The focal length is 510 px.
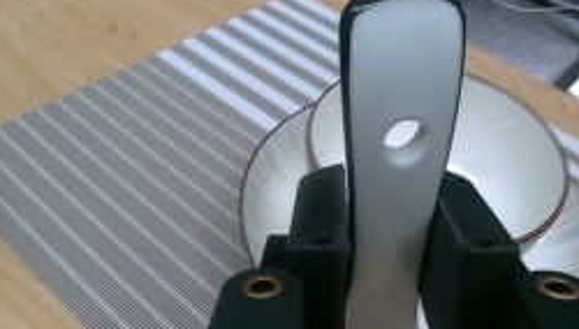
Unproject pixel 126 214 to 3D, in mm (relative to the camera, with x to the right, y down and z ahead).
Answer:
(-86, 27, 273)

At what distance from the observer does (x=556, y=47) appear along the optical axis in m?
1.582

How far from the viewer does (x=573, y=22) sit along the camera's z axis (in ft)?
5.598

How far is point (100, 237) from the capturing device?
262 mm

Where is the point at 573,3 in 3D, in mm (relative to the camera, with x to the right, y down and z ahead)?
(1036, -589, 1780)

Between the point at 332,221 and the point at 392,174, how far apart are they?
0.042 feet

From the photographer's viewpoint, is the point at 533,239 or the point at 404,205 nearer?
the point at 404,205

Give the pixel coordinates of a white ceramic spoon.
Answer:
(397, 142)

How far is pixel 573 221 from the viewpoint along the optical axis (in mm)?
255

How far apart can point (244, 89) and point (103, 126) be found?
0.309ft

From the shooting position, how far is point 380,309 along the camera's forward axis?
92 mm

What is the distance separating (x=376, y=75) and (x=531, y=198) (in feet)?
0.540

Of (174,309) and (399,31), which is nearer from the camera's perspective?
(399,31)

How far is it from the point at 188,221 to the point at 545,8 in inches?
73.94

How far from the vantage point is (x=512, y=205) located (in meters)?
0.215

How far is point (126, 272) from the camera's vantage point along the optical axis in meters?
0.249

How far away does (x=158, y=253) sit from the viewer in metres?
0.257
